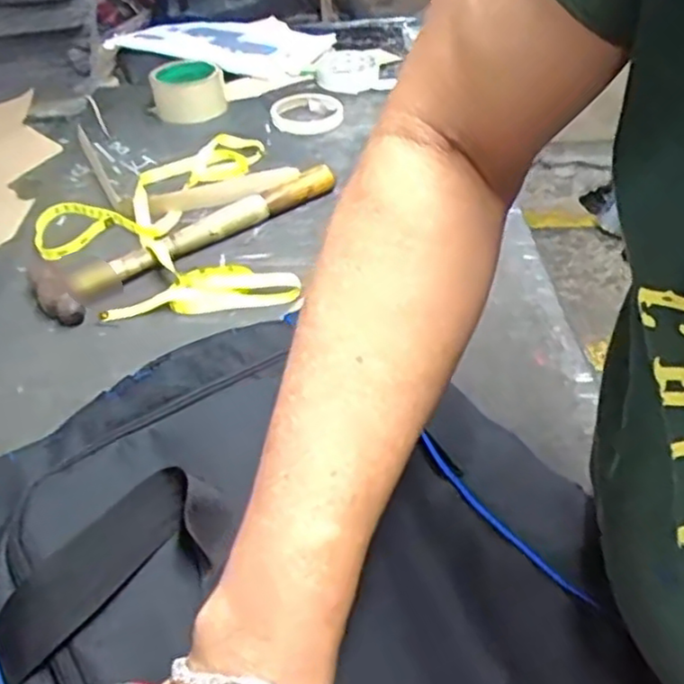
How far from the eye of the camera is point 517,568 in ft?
1.261

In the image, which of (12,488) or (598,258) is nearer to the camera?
(12,488)

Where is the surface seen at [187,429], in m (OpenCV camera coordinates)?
(-0.105, 0.060, 0.463)

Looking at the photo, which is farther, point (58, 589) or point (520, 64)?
point (58, 589)

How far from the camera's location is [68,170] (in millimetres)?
823

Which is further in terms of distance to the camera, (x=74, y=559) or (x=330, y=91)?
(x=330, y=91)

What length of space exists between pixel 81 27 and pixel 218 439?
0.785 meters

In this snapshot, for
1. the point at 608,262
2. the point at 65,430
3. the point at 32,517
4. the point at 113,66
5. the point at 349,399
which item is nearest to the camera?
the point at 349,399

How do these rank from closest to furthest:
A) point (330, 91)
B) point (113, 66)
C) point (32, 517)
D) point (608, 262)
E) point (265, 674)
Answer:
point (265, 674), point (32, 517), point (330, 91), point (113, 66), point (608, 262)

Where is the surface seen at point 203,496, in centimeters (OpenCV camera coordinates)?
(-8.3, 9.3, 40.8)

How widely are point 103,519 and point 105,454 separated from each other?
6.8cm

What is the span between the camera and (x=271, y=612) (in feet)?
0.827

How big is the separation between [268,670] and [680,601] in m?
0.156

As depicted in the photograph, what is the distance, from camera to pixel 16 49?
0.961m

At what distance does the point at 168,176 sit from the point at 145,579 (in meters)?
0.511

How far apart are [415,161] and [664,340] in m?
0.123

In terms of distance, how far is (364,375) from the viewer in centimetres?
28.0

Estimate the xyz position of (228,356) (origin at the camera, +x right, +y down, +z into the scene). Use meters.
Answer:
(-0.086, 0.011, 0.511)

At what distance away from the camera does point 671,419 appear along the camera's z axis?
25.5 centimetres

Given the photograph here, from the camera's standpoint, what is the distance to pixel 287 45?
105.8 cm

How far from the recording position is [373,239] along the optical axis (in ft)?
0.956

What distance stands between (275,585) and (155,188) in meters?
0.609

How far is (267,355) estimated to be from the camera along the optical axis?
20.37 inches
